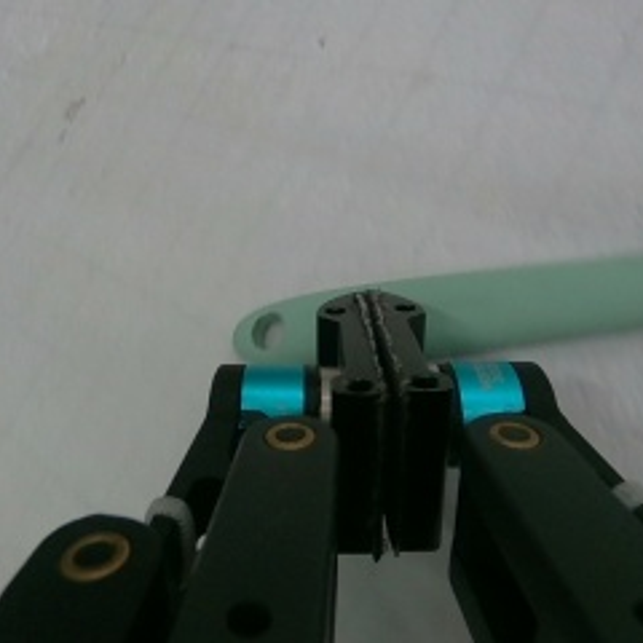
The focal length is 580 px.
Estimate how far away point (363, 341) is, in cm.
8.5
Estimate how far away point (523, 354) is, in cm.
9.5
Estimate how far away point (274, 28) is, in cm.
15.2
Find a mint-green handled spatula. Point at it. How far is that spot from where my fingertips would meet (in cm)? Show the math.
Where the fingertips would meet: at (351, 354), depth ≈ 11.2 cm
Mint-green handled spatula: at (505, 306), depth ≈ 10.2 cm
Ahead = object depth - fingertip depth = 10.2 - 11.2 = -1.0 cm
Right of the fingertips ≈ 2.6 cm
Down from the fingertips ≈ -0.9 cm
Straight-line distance = √(ahead² + right² + down²) = √((-1.0)² + 2.6² + (-0.9)²) = 2.9 cm
